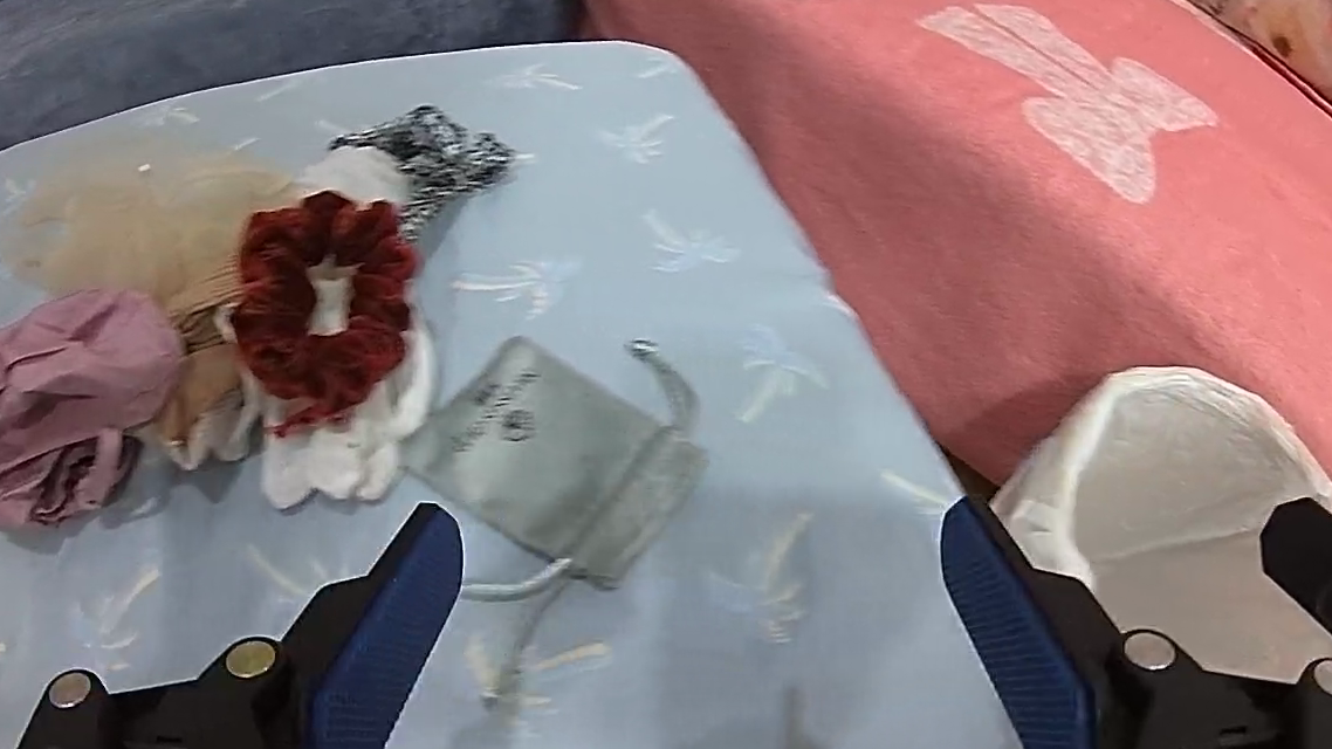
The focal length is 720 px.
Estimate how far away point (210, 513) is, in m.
0.220
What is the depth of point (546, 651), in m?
0.218
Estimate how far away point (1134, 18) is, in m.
0.647
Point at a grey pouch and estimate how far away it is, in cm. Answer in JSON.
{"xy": [560, 462], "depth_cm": 26.1}
